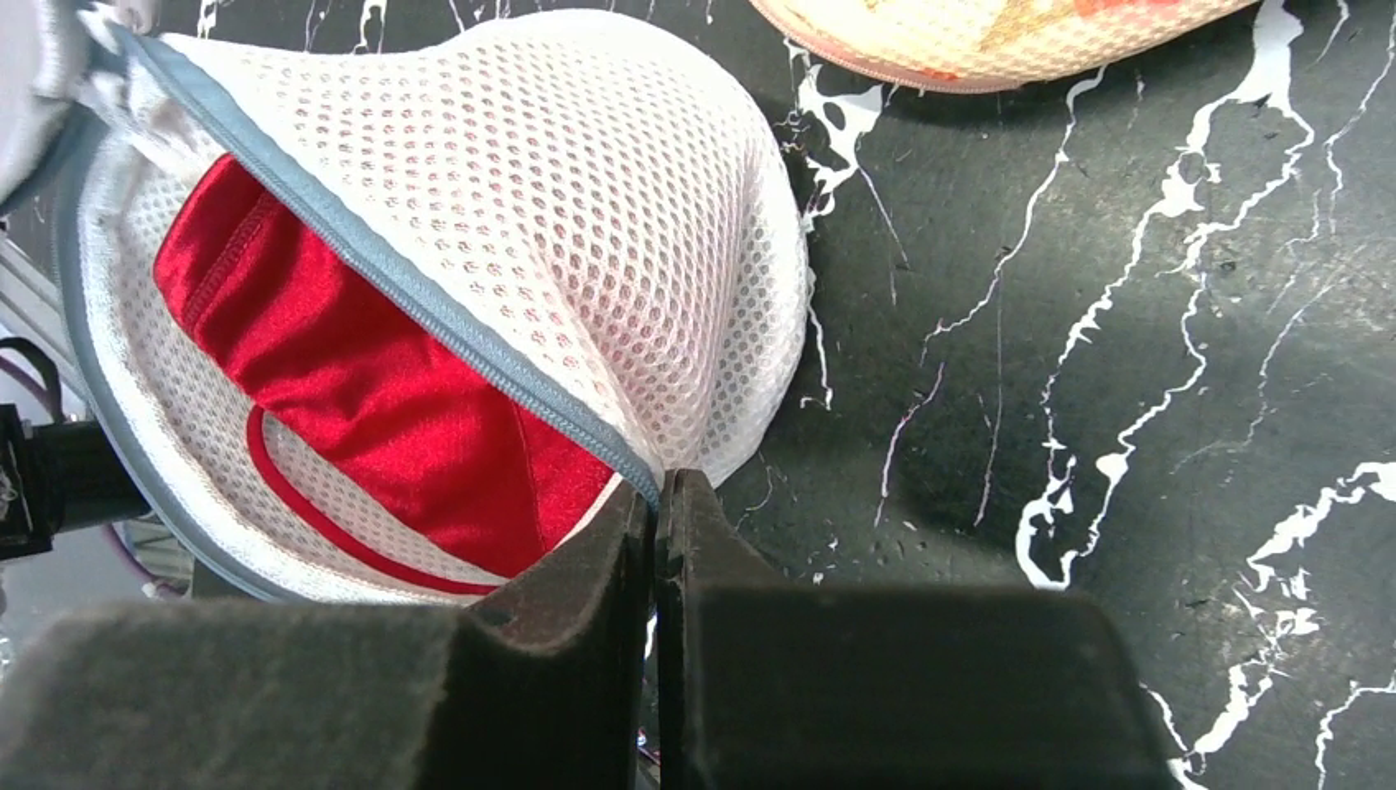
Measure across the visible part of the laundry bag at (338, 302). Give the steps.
Physical span ≈ 19.1 cm
Edges: (64, 298), (803, 311)
Apparent span = √((803 - 64)² + (311 - 298)²) = 739 px
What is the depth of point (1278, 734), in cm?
17.4
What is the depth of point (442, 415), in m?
0.194
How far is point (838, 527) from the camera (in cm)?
22.6
